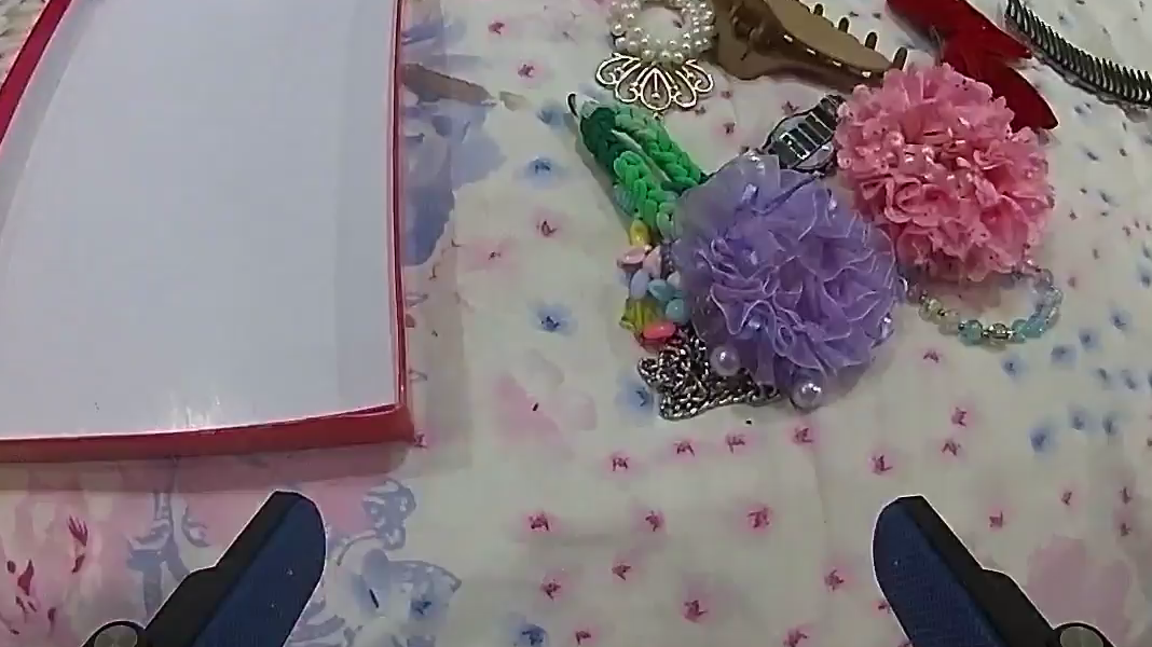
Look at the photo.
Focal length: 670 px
What does the purple frilly flower seen at (x=794, y=288) measure across? Roughly is fine.
Looks like 0.08m.

Which one is farther, camera-wise: the purple frilly flower seen at (x=794, y=288) or the black comb seen at (x=1136, y=88)?
The black comb is deeper.

distance the purple frilly flower seen at (x=794, y=288) and the black comb seen at (x=1136, y=88)
Roughly is fine.
I get 0.32m.

